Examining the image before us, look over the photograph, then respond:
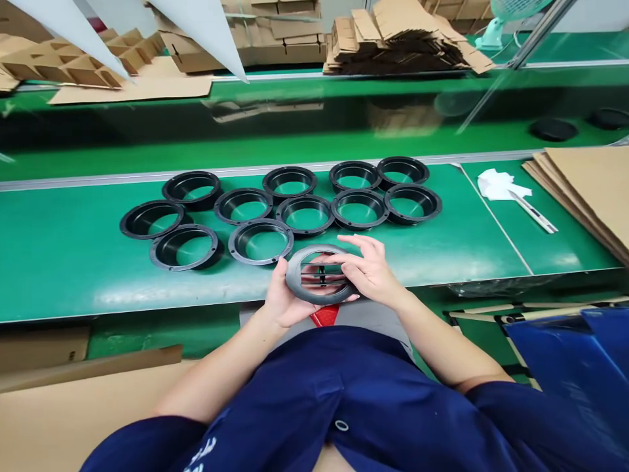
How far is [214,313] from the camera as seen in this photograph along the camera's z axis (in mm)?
1128

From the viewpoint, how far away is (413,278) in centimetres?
39.8

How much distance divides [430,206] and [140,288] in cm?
63.9

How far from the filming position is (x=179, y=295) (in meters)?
0.415

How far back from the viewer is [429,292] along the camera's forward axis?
1.099 metres

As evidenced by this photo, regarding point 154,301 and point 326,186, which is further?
point 326,186

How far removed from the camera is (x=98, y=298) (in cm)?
42.7

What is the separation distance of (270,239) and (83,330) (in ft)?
4.816

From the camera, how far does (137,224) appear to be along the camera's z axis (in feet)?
1.521

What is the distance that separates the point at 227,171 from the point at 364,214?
346mm

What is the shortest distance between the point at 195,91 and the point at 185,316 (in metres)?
1.326

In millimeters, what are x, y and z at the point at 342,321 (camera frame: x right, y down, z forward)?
(83, 331, 614)

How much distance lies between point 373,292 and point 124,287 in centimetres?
48.5

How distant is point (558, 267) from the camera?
1.406ft

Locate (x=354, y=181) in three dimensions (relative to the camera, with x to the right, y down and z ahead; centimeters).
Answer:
(10.3, -18.4, 52.1)

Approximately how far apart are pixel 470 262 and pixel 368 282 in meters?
0.269

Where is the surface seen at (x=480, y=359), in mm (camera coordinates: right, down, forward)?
(230, 227, 280)

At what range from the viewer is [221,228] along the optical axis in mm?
474

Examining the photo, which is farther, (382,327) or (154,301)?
(382,327)

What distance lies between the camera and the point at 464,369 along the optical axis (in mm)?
271
